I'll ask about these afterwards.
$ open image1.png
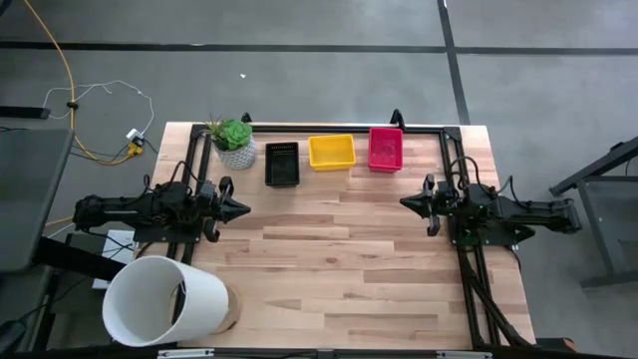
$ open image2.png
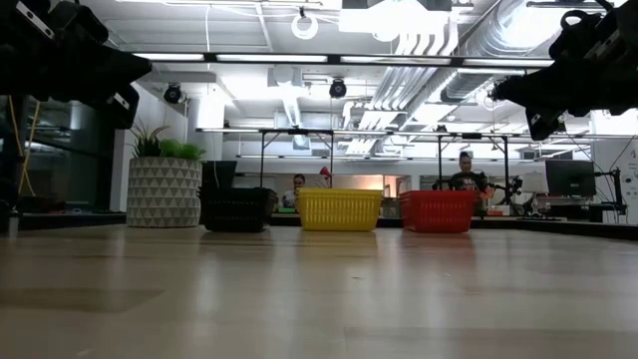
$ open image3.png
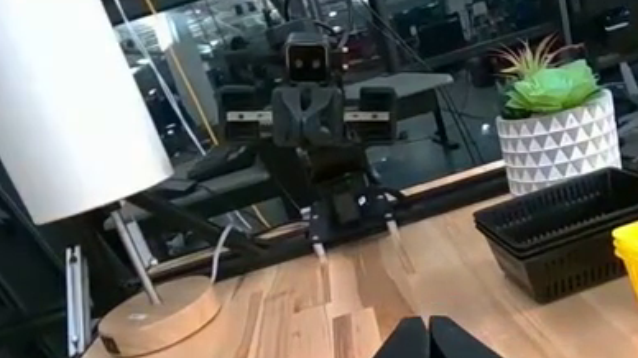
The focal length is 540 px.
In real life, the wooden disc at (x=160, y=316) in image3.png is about 14cm long.
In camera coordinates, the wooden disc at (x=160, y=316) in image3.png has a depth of 62cm.
